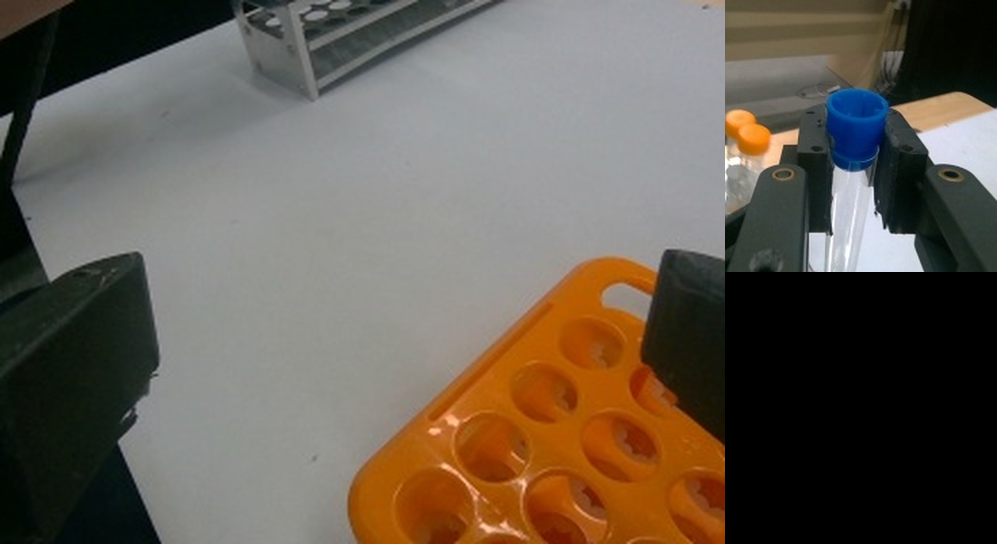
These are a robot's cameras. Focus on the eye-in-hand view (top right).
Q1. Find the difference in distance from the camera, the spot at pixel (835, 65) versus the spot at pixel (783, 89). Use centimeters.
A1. 35

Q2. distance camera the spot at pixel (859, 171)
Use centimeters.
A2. 10

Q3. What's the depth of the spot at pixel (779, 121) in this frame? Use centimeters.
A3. 160

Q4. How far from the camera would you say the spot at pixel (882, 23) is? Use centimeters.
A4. 179

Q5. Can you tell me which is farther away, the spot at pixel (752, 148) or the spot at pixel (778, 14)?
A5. spot at pixel (778, 14)

